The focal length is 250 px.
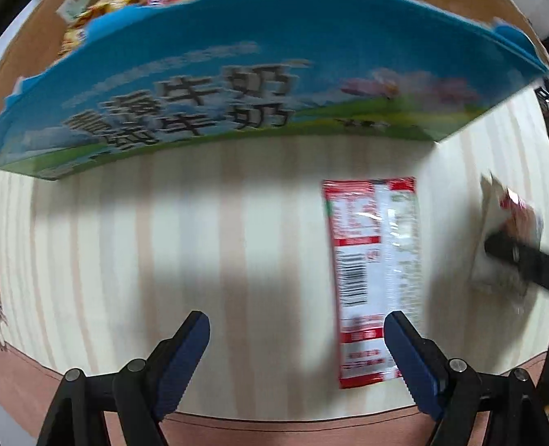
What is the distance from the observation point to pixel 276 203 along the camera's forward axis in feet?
0.447

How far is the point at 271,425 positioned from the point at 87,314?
0.153 metres

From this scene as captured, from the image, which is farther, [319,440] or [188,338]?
[319,440]

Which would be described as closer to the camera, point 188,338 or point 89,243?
point 188,338

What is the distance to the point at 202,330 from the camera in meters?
0.106

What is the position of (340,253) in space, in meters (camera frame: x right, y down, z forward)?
(0.036, 0.016, 0.133)

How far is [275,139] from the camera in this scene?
13.8 cm

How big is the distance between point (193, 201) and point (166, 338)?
0.086 meters

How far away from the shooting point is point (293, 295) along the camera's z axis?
0.436 feet

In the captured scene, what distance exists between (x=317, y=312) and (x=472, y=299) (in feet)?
0.370

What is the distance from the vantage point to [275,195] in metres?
0.136

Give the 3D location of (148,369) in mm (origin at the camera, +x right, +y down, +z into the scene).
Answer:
(-42, 46, 64)

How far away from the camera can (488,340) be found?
124mm

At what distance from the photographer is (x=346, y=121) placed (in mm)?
115

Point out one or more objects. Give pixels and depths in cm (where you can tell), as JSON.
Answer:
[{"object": "blue milk carton box", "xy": [253, 84]}, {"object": "striped tabletop", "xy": [212, 253], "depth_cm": 13.6}]

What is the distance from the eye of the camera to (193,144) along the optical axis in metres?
0.140

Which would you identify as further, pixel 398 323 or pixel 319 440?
pixel 319 440

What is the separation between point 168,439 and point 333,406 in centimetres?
13.5
